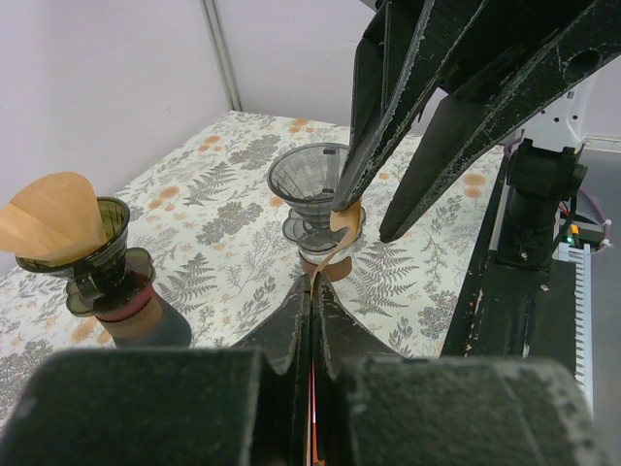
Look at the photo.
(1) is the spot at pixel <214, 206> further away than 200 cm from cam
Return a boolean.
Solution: False
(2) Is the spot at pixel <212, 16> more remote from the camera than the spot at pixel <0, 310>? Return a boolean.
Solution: True
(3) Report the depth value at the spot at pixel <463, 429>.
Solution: About 3.0 cm.
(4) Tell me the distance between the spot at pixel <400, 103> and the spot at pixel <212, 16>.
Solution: About 98.4 cm.
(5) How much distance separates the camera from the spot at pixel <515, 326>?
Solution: About 46.0 cm.
